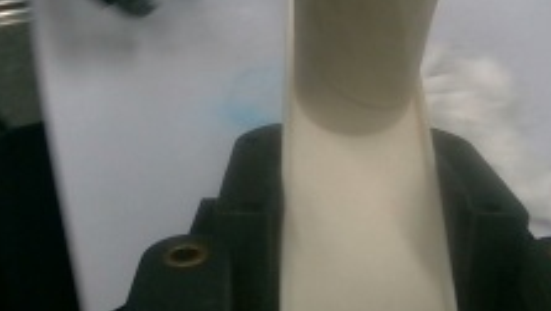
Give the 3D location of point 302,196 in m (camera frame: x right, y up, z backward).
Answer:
(0.005, -0.007, -0.090)

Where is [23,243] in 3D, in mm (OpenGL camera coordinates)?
(-128, -45, -280)

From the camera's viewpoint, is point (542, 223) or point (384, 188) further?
point (542, 223)

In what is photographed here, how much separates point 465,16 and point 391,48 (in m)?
0.27

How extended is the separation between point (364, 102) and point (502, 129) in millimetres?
203

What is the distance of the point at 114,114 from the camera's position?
259mm

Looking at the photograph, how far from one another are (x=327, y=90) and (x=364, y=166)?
0.01m

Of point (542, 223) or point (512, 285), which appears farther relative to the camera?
point (542, 223)

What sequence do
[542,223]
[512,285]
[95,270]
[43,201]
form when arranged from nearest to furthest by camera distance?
[512,285] < [95,270] < [542,223] < [43,201]

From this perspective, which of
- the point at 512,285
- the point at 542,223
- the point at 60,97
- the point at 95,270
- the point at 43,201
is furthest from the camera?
the point at 43,201

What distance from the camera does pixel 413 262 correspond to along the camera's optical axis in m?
0.08

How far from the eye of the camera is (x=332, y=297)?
0.262 feet

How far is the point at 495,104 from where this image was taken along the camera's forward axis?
28.1cm

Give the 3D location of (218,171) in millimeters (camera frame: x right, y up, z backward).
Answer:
(-25, -7, -244)

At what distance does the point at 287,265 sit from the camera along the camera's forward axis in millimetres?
83

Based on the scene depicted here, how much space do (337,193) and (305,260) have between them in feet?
0.04

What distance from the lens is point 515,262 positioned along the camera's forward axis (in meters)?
0.08

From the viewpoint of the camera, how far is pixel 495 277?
0.08 m

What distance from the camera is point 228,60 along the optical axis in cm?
28.6

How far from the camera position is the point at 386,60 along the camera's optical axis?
3.44 inches

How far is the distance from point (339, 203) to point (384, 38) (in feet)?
0.09

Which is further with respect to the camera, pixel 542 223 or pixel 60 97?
pixel 60 97

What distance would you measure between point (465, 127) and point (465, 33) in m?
0.08
